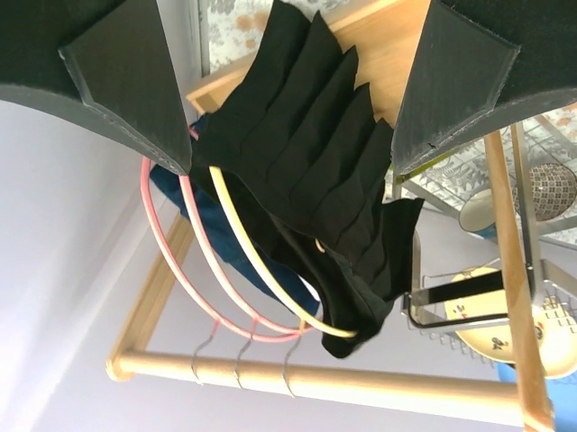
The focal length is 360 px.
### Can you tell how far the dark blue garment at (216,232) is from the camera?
484 millimeters

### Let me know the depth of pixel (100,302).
680 millimeters

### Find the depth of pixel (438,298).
542 millimeters

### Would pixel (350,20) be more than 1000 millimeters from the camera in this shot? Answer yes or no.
No

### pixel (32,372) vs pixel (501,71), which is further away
Pixel (32,372)

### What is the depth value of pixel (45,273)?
485 millimeters

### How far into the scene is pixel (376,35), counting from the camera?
610 millimeters

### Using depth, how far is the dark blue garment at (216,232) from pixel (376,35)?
437 millimeters

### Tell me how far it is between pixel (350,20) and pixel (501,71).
558 millimeters

